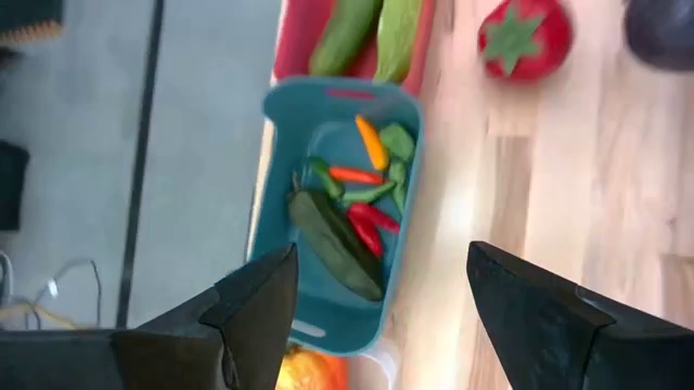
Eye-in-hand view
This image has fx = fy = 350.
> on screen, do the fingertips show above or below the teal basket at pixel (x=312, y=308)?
above
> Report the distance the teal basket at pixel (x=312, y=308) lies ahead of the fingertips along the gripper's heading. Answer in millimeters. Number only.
174
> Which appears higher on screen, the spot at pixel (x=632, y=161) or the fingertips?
the spot at pixel (x=632, y=161)
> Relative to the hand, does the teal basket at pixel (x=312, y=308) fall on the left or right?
left
